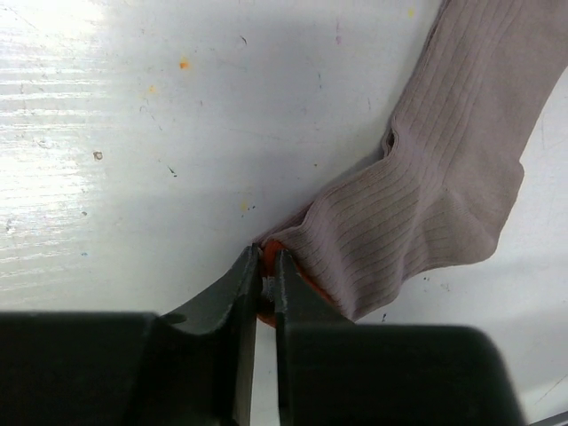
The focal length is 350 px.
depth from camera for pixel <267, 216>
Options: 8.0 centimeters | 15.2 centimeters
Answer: 15.2 centimeters
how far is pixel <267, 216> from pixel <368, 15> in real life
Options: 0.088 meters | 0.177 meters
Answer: 0.088 meters
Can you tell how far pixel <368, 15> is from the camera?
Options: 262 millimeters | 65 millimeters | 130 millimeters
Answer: 130 millimeters
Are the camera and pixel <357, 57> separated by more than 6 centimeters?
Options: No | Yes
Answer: Yes
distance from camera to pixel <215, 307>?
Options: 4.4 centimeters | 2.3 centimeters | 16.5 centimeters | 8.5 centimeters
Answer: 8.5 centimeters
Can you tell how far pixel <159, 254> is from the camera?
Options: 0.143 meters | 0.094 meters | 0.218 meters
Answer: 0.143 meters
